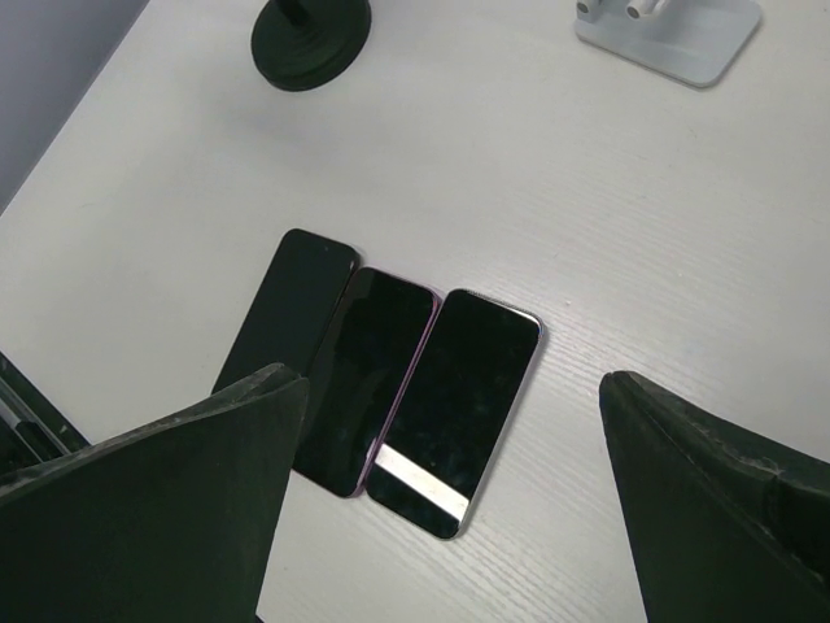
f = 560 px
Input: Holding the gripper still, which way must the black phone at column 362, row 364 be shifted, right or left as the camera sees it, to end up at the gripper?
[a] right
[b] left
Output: a
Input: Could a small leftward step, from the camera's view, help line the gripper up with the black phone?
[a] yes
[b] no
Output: a
